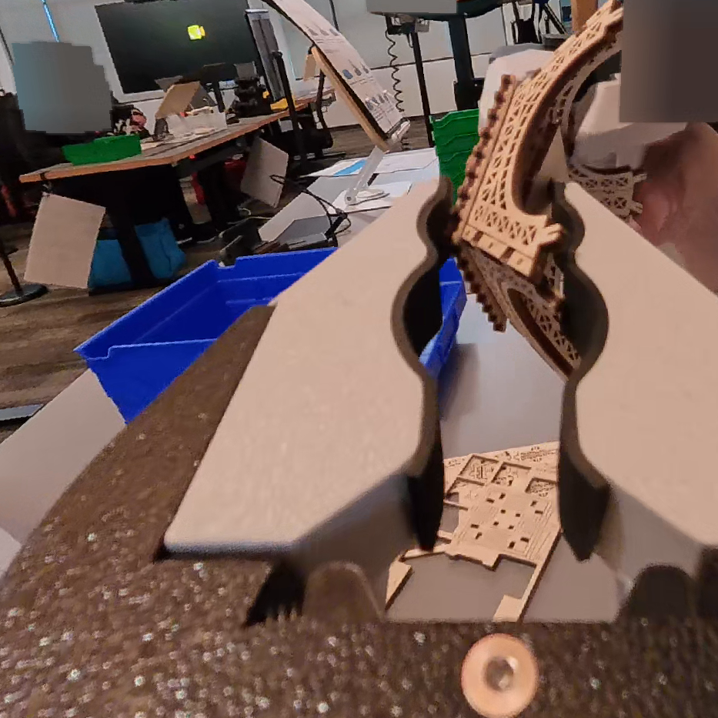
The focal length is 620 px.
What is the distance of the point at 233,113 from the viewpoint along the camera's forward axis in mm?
4699

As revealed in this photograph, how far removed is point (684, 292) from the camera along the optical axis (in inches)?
3.50

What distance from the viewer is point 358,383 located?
0.282 ft

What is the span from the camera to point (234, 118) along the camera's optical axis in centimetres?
462.6

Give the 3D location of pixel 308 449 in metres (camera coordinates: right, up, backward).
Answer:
(-0.005, -0.010, -0.080)

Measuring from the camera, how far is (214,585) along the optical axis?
0.070 meters

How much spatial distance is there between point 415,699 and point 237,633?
0.060ft

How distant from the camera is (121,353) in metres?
0.580

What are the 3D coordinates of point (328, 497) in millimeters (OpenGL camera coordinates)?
(-2, -14, -74)

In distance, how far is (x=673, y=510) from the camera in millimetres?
64

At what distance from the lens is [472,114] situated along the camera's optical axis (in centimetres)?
94.6

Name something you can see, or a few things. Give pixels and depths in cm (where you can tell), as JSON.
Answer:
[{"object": "grey table", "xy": [485, 376], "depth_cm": 58.6}, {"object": "flat wooden parts sheet", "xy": [502, 512], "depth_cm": 42.5}, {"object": "blue bin", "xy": [182, 336]}]
